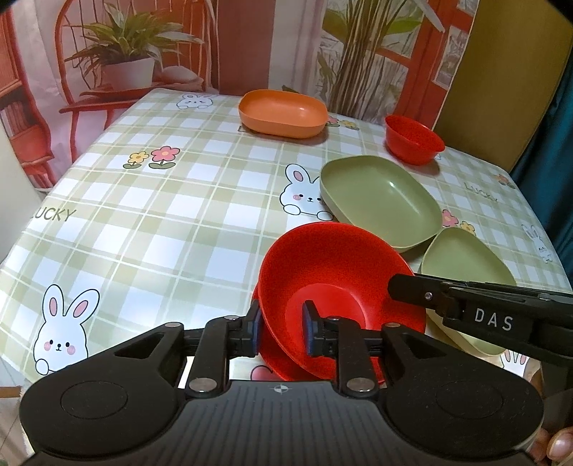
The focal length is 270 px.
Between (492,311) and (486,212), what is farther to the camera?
(486,212)

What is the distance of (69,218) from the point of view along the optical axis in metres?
0.255

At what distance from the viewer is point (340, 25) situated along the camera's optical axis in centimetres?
38.7

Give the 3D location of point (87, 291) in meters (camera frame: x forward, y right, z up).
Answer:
(0.209, -0.189, -0.048)

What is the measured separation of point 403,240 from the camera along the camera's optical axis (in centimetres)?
29.6

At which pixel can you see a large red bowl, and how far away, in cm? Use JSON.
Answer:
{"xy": [333, 272], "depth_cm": 21.0}

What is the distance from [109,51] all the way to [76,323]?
0.587 meters

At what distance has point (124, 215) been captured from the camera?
269 mm

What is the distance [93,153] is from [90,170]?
0.155 feet

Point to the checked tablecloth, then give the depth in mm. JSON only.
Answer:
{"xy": [143, 215], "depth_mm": 274}

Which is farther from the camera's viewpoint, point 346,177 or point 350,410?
point 346,177

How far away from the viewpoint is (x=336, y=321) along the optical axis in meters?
0.105

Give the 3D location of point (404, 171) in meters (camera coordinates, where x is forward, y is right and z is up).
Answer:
(0.341, 0.173, 0.100)

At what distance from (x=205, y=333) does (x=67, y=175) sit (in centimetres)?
38.5

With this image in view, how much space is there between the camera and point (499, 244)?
328mm

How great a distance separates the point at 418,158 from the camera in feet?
1.284

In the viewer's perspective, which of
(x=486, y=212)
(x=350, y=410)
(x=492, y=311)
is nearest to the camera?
(x=350, y=410)

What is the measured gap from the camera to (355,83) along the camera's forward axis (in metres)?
0.492

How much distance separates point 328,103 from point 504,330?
0.586m
